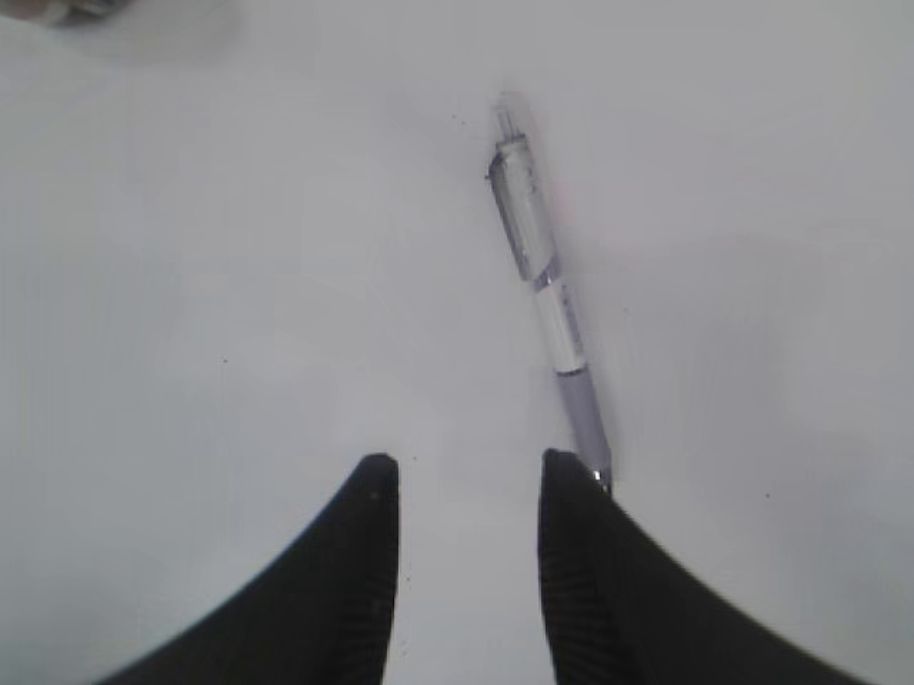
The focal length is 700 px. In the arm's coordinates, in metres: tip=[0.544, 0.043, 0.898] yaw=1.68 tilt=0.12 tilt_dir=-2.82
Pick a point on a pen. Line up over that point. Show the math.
Pen: pixel (550, 293)
Spot straight below the gripper: (474, 312)
Offset right in the image ~ 0.026 m
Offset up in the image ~ 0.009 m
Image right, in the arm's axes = (cos(yaw), sin(yaw)) = (cos(1.68), sin(1.68)) = (-0.109, 0.994)
Image up, in the arm's axes = (-sin(yaw), cos(yaw)) = (-0.994, -0.109)
Move = offset right * image right + offset up * image up = 0.026 * (-0.109, 0.994) + 0.009 * (-0.994, -0.109) = (-0.012, 0.025) m
Goal = tip + move = (0.544, 0.043) + (-0.012, 0.025) = (0.532, 0.068) m
Distance to move = sqrt((-0.012)**2 + 0.025**2) = 0.028 m
Lined up to begin with (within 0.02 m)? 0.028 >= 0.02, so no
